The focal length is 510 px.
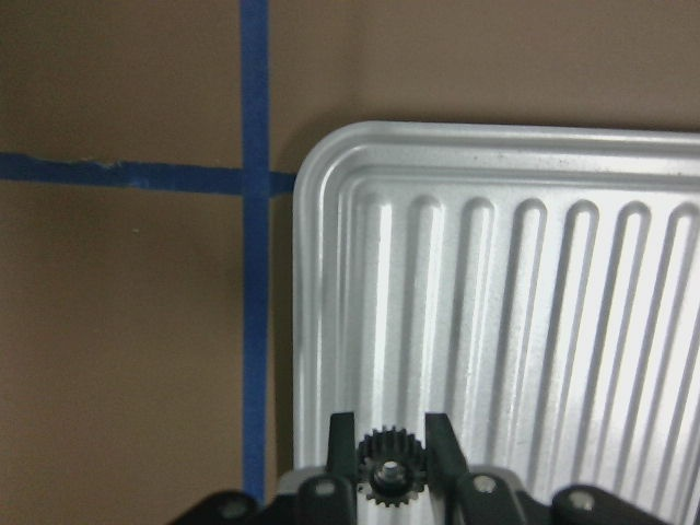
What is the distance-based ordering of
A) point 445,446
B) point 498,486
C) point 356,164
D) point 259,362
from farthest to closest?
point 259,362 > point 356,164 > point 445,446 > point 498,486

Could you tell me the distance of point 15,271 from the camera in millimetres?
202

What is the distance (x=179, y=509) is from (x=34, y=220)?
143 mm

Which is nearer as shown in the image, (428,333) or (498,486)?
(498,486)

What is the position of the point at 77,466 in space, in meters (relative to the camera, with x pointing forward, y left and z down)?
(0.227, 0.124, 0.092)

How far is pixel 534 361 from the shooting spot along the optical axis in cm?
21.4

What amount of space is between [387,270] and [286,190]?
0.050 meters

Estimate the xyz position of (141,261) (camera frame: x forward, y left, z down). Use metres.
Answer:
(0.202, 0.084, 0.000)

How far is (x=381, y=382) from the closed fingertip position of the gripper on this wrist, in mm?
55

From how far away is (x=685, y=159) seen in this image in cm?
19.2

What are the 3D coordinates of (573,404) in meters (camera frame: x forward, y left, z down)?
(0.220, -0.096, 0.061)

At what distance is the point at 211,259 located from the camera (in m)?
0.202

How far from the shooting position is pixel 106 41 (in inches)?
7.07

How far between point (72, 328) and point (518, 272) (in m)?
0.183

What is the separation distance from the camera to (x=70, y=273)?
0.203 m

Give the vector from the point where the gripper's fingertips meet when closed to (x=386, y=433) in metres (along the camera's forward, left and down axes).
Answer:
(-0.006, 0.001, -0.006)

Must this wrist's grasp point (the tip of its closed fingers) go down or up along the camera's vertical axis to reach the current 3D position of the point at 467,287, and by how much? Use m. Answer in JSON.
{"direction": "up", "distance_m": 0.048}

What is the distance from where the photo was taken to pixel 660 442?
227 millimetres

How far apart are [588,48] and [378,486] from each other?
0.167 metres

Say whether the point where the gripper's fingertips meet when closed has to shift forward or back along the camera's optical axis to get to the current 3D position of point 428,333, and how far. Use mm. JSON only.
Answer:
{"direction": "forward", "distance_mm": 49}

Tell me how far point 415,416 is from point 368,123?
0.124 metres

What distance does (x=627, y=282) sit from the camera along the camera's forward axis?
0.205 m

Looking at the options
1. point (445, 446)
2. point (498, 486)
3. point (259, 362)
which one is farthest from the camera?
point (259, 362)

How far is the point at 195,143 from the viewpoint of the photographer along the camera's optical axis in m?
0.190

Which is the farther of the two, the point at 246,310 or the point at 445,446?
the point at 246,310

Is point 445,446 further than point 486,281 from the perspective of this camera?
No

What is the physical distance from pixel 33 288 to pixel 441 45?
0.184 meters
